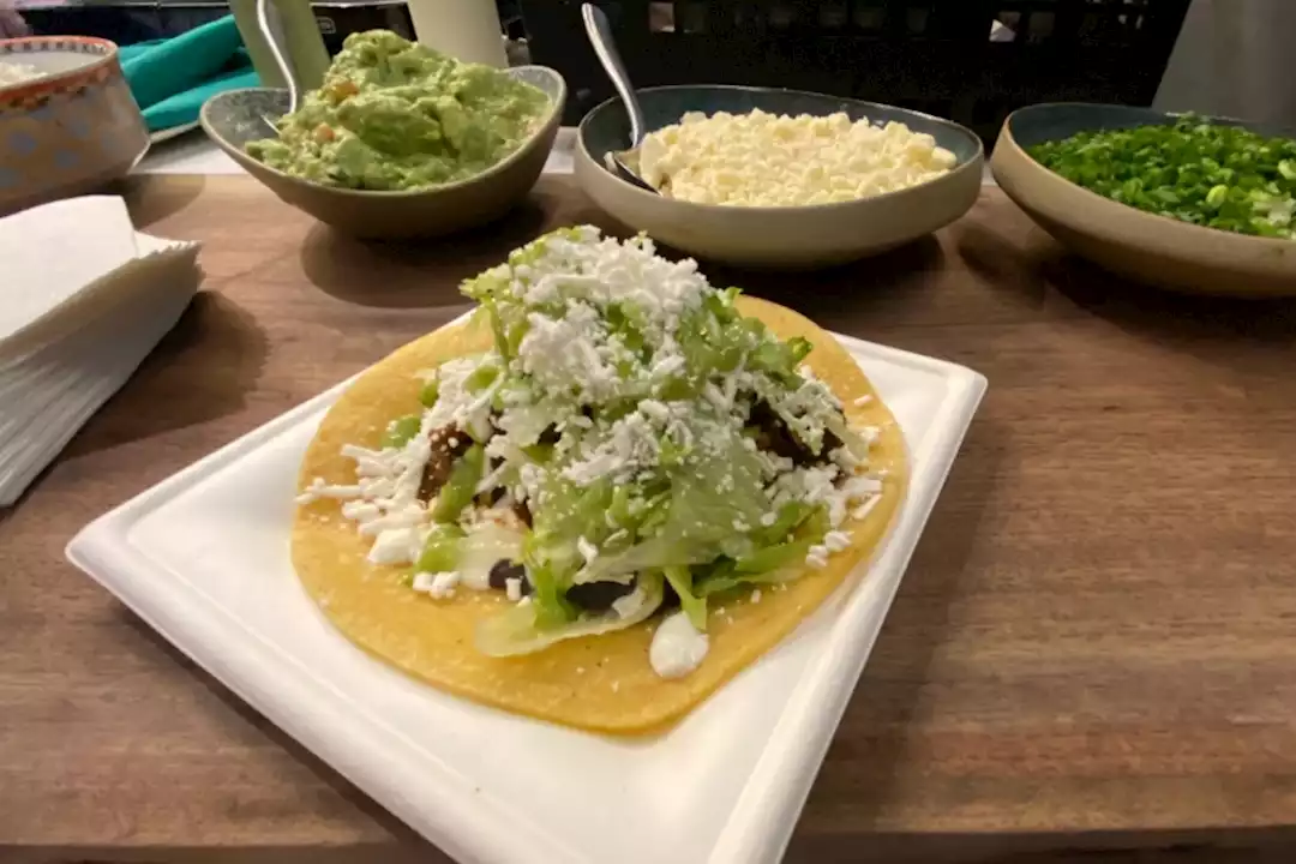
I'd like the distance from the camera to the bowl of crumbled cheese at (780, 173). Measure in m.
about 0.517 m
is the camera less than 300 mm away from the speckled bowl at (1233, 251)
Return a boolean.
false
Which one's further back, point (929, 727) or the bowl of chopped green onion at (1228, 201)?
the bowl of chopped green onion at (1228, 201)
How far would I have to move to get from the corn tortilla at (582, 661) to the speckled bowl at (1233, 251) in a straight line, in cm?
about 28.5 cm
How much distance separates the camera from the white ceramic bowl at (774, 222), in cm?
about 47.9 cm
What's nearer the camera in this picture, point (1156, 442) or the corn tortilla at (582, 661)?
the corn tortilla at (582, 661)
